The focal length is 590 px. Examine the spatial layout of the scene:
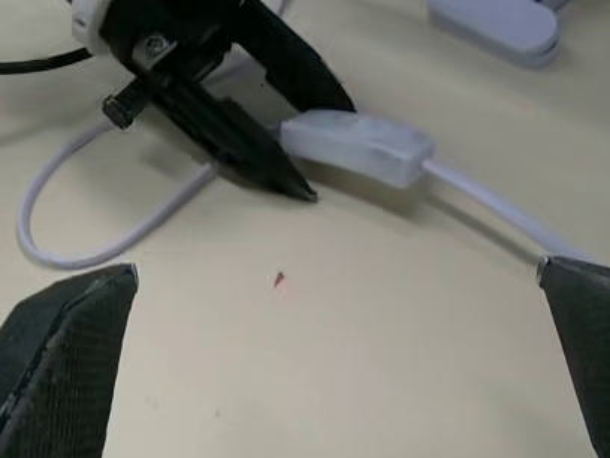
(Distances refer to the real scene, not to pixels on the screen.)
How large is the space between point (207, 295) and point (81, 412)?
0.152m

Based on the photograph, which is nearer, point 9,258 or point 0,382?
point 0,382

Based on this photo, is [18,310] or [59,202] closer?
[18,310]

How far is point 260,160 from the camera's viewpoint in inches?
9.50

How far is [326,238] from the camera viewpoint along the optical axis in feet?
0.778

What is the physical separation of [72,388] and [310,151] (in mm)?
181

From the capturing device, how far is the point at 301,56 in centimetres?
25.6

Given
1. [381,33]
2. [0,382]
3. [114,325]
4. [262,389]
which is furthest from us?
[381,33]

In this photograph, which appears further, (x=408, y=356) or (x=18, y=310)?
(x=408, y=356)

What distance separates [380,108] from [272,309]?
109 millimetres

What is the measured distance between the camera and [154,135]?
28.3 cm

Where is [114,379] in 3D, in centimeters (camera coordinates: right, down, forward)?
(-2.9, 2.3, 9.0)

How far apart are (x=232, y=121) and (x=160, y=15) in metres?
0.049

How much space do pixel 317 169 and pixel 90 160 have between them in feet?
0.363

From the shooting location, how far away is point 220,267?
0.772ft

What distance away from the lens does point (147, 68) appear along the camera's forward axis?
0.227 metres

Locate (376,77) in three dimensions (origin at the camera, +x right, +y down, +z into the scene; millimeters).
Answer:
(34, -74, 287)

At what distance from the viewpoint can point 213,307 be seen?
22.3 centimetres

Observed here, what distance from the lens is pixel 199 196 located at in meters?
0.258

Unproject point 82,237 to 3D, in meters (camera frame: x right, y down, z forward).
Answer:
(-0.097, 0.004, 0.253)

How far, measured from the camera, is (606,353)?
0.084 metres

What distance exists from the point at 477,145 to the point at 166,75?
13.0 centimetres

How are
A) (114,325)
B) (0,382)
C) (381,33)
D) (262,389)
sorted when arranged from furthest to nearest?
(381,33)
(262,389)
(114,325)
(0,382)
